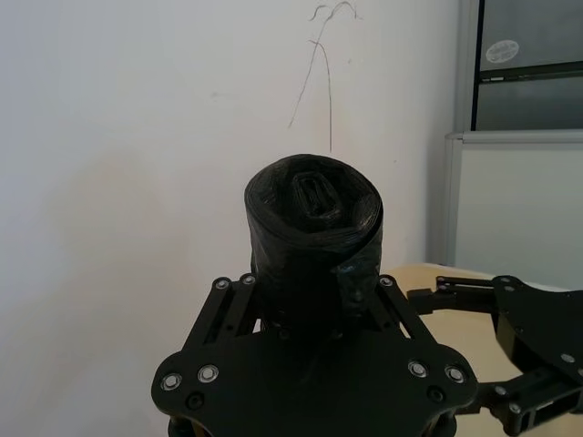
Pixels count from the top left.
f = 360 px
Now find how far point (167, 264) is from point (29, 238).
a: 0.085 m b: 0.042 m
a
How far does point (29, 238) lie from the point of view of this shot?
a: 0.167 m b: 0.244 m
a
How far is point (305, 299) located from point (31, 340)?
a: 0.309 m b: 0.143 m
b
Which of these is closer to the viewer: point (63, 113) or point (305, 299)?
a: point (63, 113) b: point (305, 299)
b
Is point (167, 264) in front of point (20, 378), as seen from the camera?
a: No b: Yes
a
